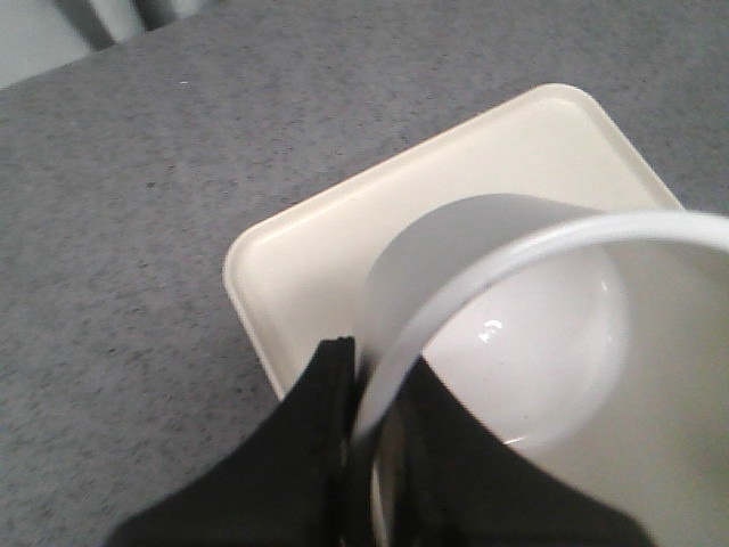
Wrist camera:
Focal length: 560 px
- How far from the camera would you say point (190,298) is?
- 382 millimetres or so.
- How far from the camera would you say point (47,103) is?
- 436 millimetres or so.
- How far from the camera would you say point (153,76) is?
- 447 millimetres or so.
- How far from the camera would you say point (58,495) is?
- 337 millimetres or so.
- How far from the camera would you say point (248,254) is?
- 390 millimetres or so.
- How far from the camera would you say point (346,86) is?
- 449 millimetres or so.
